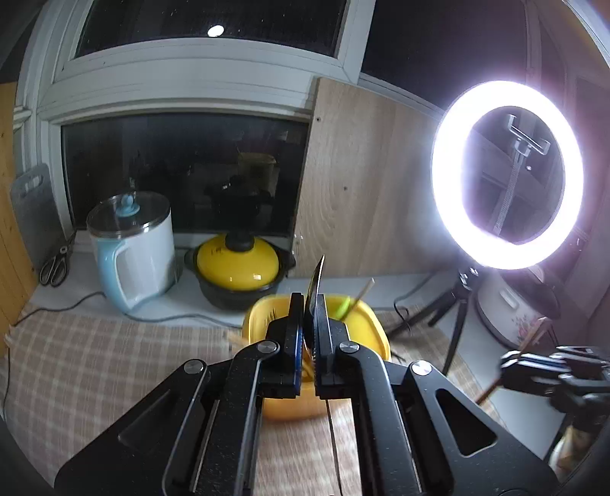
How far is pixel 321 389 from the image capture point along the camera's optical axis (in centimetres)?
6.6

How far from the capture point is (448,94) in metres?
0.47

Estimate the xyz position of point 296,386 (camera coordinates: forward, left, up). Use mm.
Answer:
(68, 3, -48)

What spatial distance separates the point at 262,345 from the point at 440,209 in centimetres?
27.4

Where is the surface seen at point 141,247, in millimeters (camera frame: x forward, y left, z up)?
(294, 249, -10)

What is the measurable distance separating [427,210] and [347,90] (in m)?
0.34

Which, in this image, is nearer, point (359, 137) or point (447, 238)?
point (359, 137)

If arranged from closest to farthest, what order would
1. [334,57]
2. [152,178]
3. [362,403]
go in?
[362,403] < [334,57] < [152,178]

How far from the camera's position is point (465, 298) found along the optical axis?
0.963 ft

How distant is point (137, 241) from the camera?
0.28 meters

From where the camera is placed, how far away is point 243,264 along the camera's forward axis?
35.5cm

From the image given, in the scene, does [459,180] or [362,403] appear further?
[459,180]

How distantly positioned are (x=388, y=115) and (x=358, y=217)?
22.3 centimetres

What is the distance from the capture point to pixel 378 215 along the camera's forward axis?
494mm

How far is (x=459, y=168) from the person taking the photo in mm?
232

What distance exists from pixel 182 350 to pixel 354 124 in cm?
48.1

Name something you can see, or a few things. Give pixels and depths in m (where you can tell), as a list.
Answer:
- lit ring light (506, 175)
- worktop (76, 366)
- yellow-lidded pot (238, 267): 0.350 m

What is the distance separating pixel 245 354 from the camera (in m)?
0.07
